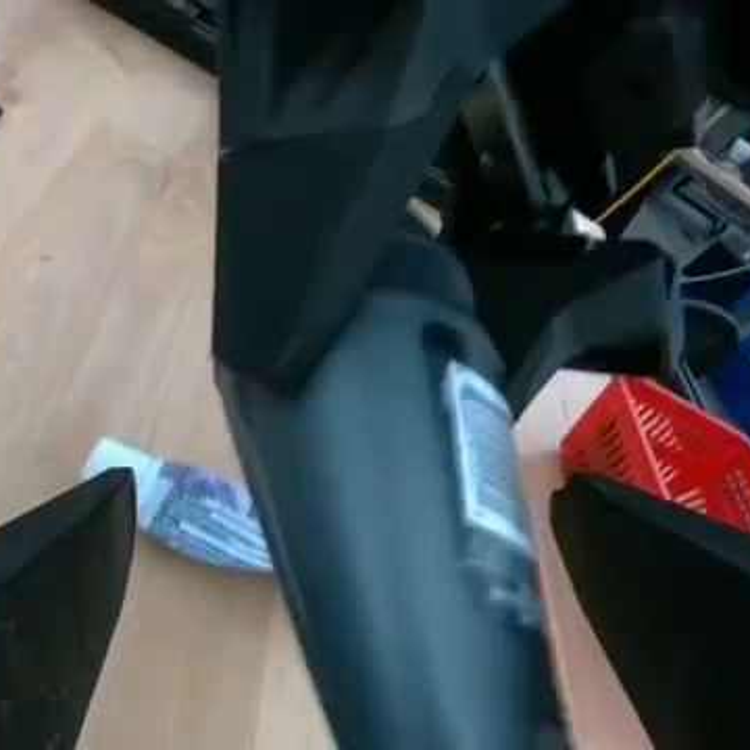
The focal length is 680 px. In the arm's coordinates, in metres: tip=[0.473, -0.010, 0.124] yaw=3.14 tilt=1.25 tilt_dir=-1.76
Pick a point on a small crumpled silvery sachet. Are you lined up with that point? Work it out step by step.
Small crumpled silvery sachet: at (192, 511)
Spot straight below the gripper: (346, 498)
Offset right in the image ≈ 0.009 m (as if seen from straight overhead; perspective puts the point's pixel left of the landing spot)
Offset up in the image ≈ 0.066 m
Image right, in the arm's axes = (cos(yaw), sin(yaw)) = (cos(3.14), sin(3.14)) = (-1.000, 0.002)
Image up, in the arm's axes = (-sin(yaw), cos(yaw)) = (-0.002, -1.000)
Move = offset right × image right + offset up × image up = 0.009 × (-1.000, 0.002) + 0.066 × (-0.002, -1.000) = (-0.009, -0.066) m
New position = tip + move = (0.473, -0.010) + (-0.009, -0.066) = (0.464, -0.076) m
Distance to move = √((-0.009)² + (-0.066)²) = 0.067 m
Lined up (within 0.02 m)? 0.067 ≥ 0.02, so no
